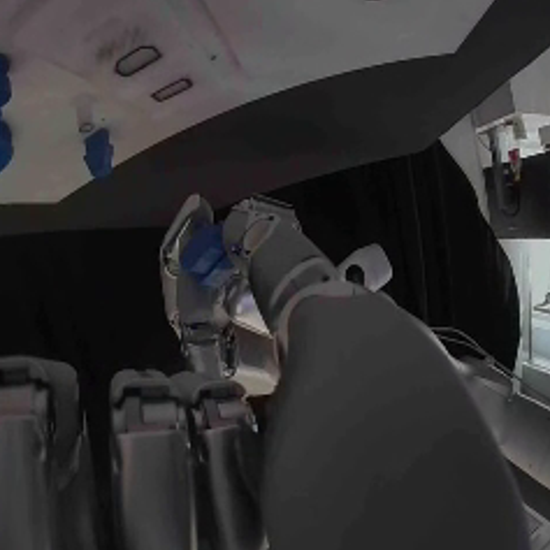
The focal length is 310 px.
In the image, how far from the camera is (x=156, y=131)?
0.239m

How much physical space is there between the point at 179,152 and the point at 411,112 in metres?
0.277

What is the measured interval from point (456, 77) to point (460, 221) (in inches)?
47.52

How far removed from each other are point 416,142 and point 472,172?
1.116 m

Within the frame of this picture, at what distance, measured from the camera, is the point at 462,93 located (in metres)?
0.300

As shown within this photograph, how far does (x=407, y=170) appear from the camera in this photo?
1250 millimetres

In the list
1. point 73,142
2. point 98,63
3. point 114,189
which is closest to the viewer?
point 98,63

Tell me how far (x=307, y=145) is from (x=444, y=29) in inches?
10.17

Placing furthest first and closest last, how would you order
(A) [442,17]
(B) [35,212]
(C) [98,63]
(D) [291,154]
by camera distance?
(D) [291,154] > (B) [35,212] > (A) [442,17] > (C) [98,63]

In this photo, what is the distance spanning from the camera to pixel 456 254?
126.2 centimetres

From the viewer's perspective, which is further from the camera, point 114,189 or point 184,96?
point 114,189

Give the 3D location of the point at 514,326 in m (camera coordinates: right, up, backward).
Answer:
(1.198, -0.160, -1.282)

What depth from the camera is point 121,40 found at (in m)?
0.117

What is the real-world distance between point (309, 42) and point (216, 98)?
78 mm

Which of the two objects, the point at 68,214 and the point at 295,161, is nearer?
the point at 68,214

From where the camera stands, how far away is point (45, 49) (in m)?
0.098

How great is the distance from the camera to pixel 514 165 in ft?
4.213

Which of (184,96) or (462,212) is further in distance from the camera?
(462,212)

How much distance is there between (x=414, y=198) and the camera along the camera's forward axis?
1.252m

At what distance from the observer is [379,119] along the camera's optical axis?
0.366 meters

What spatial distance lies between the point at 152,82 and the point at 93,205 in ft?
0.876

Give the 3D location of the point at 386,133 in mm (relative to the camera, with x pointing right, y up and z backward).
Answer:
(163, 172, -436)

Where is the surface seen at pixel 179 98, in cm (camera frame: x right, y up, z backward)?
(-6.1, 9.3, -18.8)
